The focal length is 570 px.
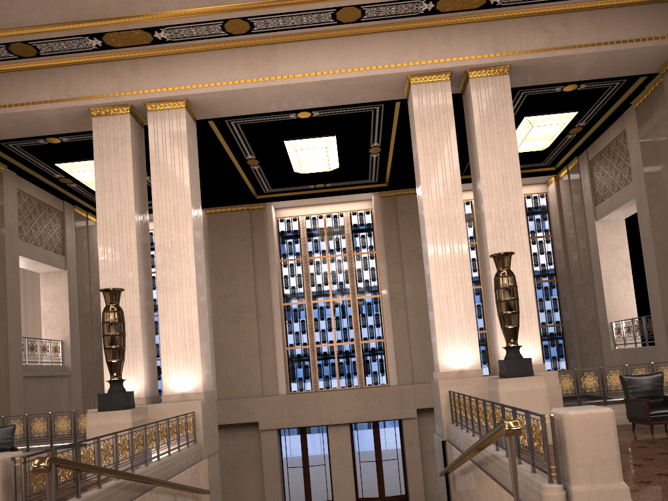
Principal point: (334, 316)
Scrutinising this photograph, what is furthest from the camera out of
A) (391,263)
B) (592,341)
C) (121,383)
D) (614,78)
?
(391,263)

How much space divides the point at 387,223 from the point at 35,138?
365 inches

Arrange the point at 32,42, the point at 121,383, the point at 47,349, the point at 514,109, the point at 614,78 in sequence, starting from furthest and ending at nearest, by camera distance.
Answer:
the point at 47,349
the point at 514,109
the point at 614,78
the point at 32,42
the point at 121,383

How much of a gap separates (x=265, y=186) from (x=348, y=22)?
6.56m

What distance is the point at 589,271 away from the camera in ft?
49.7

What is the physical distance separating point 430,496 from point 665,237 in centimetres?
918

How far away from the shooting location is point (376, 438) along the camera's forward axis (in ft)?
53.8

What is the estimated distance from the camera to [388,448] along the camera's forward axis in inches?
645

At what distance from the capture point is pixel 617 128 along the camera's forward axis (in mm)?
13073

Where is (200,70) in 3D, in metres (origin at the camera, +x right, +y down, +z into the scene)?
(-2.37, -4.37, 10.22)

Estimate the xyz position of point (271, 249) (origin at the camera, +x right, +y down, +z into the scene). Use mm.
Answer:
(-1859, -1977, 16972)

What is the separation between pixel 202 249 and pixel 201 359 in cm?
211

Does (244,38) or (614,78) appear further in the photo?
(614,78)

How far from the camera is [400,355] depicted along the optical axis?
16.5 m

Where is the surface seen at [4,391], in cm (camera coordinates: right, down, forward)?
(-688, 157, 1200)

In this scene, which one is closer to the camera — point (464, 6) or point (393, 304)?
point (464, 6)

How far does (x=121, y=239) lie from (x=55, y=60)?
3.46 meters

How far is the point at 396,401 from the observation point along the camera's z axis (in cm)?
1600

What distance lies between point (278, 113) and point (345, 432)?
888cm

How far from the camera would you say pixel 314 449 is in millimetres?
16491

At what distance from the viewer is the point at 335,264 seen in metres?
17.4

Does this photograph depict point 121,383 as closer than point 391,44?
Yes

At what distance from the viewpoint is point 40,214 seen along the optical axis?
46.4 feet
